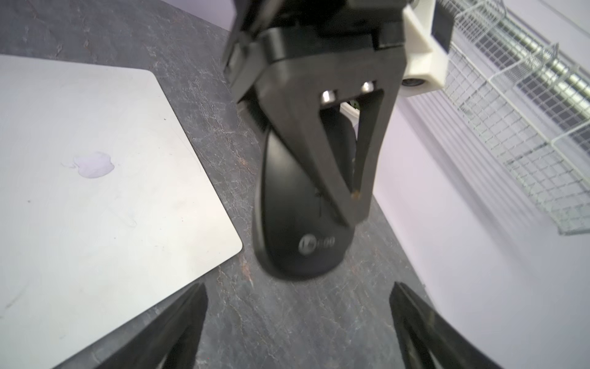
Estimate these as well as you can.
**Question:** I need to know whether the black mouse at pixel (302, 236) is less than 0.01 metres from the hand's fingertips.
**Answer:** No.

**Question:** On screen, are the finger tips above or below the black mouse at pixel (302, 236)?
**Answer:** Below.

